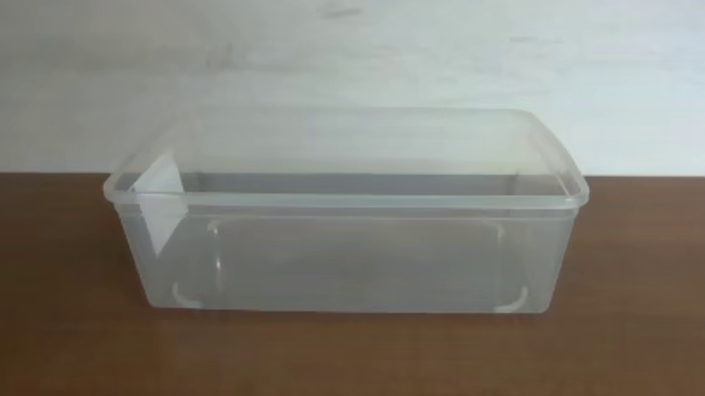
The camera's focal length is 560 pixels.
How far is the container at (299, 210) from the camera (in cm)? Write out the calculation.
Actual span ≈ 29.0 cm
Opposite edges: (118, 210), (577, 210)
Span in pixels = 577 - 118 = 459 px
Depth = focal length × actual span / span in pixels = 560 × 29.0 / 459 = 35.4 cm
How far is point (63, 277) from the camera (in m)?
0.451
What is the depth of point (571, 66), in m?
0.572
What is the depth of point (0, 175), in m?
0.632
